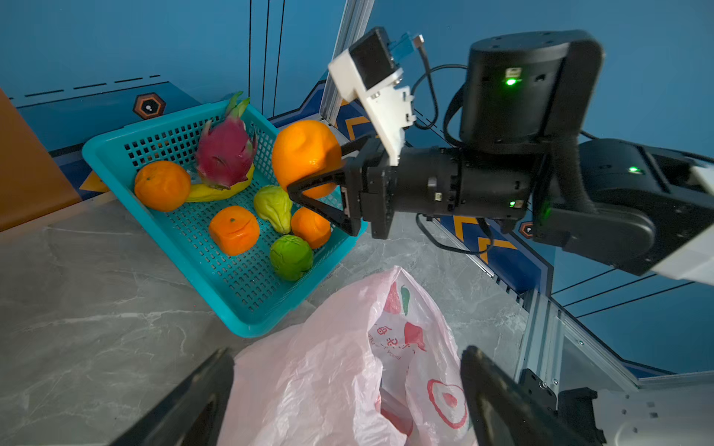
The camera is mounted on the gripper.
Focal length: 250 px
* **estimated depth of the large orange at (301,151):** 0.234 m
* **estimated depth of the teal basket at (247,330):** 0.289 m
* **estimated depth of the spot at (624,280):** 0.515 m
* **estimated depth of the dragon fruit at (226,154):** 0.402 m
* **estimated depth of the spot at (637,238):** 0.151 m
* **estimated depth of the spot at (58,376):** 0.288 m
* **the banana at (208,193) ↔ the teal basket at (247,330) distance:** 0.261 m
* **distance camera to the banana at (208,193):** 0.445 m
